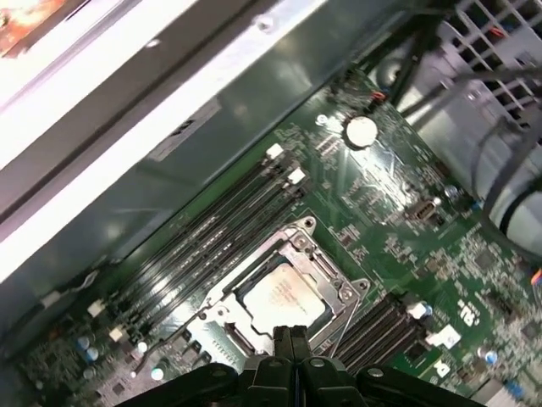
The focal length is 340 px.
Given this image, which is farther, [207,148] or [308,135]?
[308,135]

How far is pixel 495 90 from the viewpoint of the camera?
9.13 inches

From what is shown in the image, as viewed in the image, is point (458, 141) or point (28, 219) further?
point (458, 141)

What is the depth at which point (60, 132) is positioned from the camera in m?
0.073

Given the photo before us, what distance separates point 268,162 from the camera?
0.221 meters

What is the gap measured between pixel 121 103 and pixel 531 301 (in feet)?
0.920

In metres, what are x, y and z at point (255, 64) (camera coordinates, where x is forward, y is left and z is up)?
(0.077, 0.003, 0.033)

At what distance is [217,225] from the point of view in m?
0.223

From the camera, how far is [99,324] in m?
0.222

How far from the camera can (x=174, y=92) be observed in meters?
0.075

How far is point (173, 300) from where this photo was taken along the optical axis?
224mm

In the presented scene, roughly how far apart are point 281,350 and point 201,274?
0.104 metres

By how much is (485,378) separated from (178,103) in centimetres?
27.0

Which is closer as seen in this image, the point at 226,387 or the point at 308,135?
the point at 226,387

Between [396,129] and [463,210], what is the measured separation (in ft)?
0.238

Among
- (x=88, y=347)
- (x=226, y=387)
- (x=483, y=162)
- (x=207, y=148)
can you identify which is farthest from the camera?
(x=483, y=162)

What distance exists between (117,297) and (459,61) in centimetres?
28.9

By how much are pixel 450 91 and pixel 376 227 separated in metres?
0.116

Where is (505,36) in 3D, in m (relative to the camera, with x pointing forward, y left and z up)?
(0.199, -0.141, 0.103)

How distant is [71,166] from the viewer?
2.93 inches

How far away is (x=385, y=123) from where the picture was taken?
0.229 meters

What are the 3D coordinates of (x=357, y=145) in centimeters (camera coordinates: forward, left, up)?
(22.3, -5.8, 4.2)

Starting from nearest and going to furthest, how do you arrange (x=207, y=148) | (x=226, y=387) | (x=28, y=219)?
(x=28, y=219) → (x=226, y=387) → (x=207, y=148)
